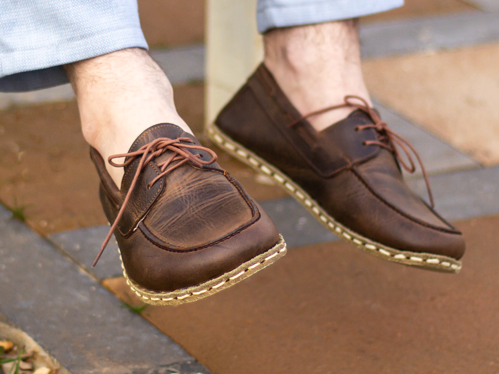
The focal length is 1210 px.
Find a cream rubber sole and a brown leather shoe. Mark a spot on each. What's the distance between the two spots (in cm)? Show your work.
Cream rubber sole: at (327, 218), depth ≈ 98.4 cm
Brown leather shoe: at (339, 173), depth ≈ 98.3 cm
Difference in the image plane ≈ 3.7 cm
Depth difference = 98.4 - 98.3 = 0.1 cm
Straight-line distance = √(difference in the image plane² + depth difference²) = √(3.7² + 0.1²) = 3.7 cm
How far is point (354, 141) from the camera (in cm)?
98.8
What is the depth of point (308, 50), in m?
1.014
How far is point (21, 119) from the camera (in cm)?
128.9
